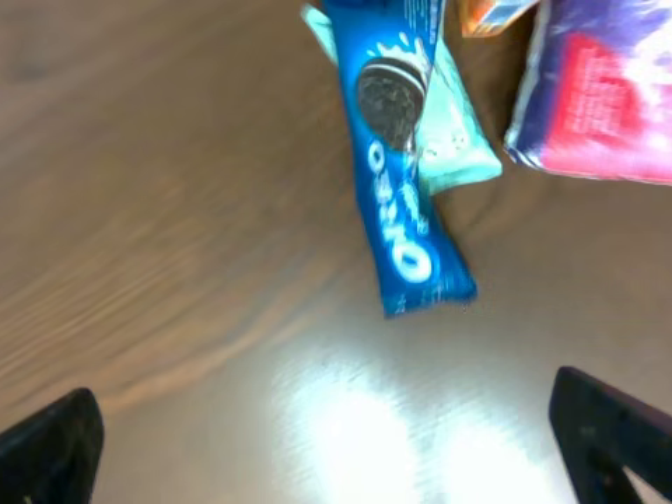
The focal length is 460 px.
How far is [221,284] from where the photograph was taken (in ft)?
1.092

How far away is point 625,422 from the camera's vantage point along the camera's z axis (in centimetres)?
7.5

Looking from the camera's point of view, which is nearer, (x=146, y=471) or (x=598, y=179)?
(x=598, y=179)

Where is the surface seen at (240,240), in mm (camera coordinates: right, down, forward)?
(-70, -9, 325)

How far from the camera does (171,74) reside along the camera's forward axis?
31.0 centimetres

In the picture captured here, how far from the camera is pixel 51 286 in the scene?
0.350 meters

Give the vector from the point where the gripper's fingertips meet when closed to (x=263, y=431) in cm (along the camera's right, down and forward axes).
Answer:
(-5.1, 10.5, 25.5)

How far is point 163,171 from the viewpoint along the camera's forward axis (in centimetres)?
32.3

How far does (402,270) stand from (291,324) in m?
0.098

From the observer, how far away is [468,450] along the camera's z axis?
332 mm

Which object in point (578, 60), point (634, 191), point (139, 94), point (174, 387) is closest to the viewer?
point (578, 60)

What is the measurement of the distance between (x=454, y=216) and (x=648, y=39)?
13.4 centimetres

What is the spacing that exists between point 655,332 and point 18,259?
1.528 ft

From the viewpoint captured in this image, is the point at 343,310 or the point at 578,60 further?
the point at 343,310

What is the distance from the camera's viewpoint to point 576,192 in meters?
0.294

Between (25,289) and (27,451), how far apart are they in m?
0.348

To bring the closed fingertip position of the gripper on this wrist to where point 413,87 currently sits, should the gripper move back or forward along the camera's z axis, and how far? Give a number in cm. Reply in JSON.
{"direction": "forward", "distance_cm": 13.7}

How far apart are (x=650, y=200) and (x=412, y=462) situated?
239 mm

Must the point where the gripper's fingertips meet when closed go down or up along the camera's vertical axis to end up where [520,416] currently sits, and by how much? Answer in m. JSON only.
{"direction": "down", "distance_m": 0.081}

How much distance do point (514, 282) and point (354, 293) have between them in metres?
0.107

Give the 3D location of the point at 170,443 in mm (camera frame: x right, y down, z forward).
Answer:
(-135, 156, 362)

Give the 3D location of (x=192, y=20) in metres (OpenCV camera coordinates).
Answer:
(-0.098, -0.158, 0.302)

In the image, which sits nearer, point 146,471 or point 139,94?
point 139,94

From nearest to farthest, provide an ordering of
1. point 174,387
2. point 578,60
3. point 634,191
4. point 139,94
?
1. point 578,60
2. point 634,191
3. point 139,94
4. point 174,387

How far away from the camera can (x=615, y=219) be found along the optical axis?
0.294 m

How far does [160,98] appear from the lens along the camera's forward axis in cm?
31.4

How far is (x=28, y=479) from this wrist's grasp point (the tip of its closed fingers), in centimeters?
5.1
